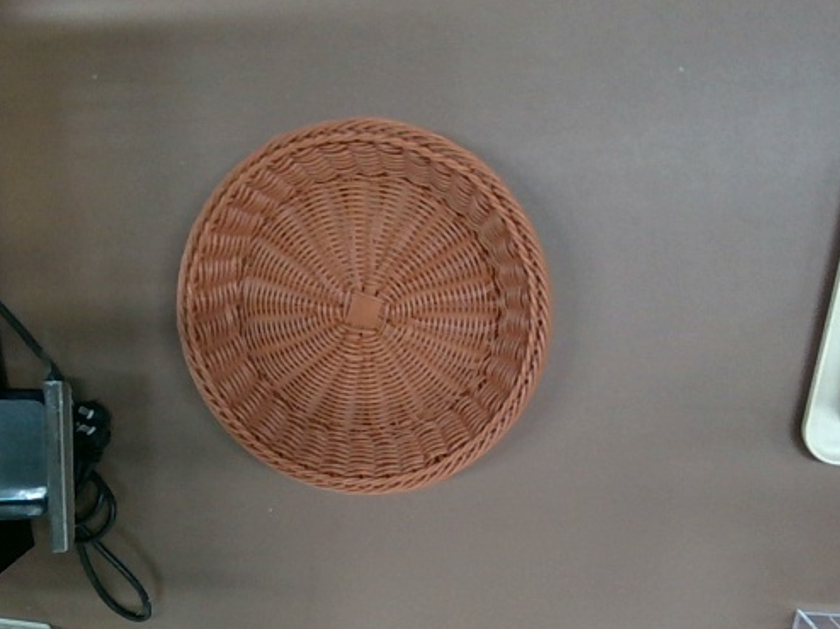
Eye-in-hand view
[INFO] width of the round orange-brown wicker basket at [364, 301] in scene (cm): 29.0
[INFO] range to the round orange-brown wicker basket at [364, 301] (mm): 548
